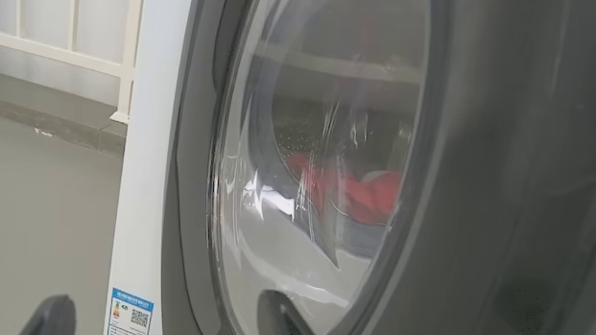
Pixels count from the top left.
Prompt: camera to the point at (157, 79) distance pls
Answer in inches. Format: JSON
Response: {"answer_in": 19.8}

Prompt: the camera and the point at (128, 293) less than 40 inches apart? Format: JSON
Response: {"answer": true}

Prompt: How far is the point at (131, 116) from where the picture was taken? Answer in inches. Format: JSON
Response: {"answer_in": 20.5}

Prompt: How far apart are the point at (148, 102) and the point at (157, 79) in real space, point to point? Answer in inches. Format: JSON
Response: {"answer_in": 1.1}

Prompt: What is the depth value of the point at (148, 102)? Answer in inches. Format: JSON
Response: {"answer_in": 20.1}

Prompt: How far do you reckon the point at (131, 116) is from the point at (128, 293)? Answer in inches. Format: JSON
Response: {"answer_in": 9.2}

